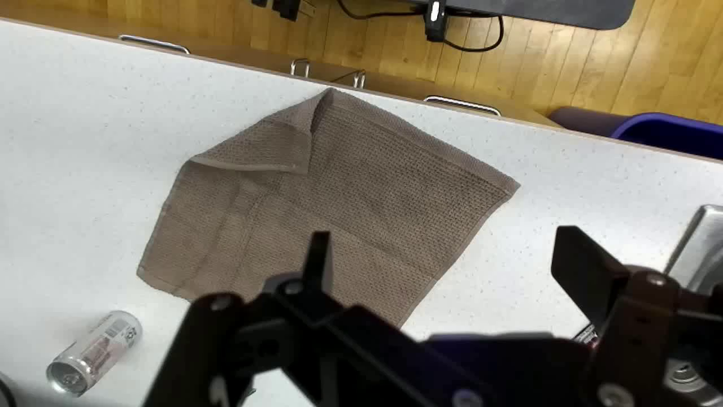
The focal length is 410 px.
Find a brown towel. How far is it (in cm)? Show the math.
Location: (332, 167)
Endpoints: (187, 162), (441, 275)
Span in the image = √((441 − 187)² + (275 − 162)²) = 278 px
Real span ≈ 33.5 cm
Depth = focal length × real span ÷ span in the image = 410 × 33.5 ÷ 278 = 49.4 cm
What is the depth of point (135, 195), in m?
0.522
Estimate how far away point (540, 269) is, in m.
0.492
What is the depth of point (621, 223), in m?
0.461
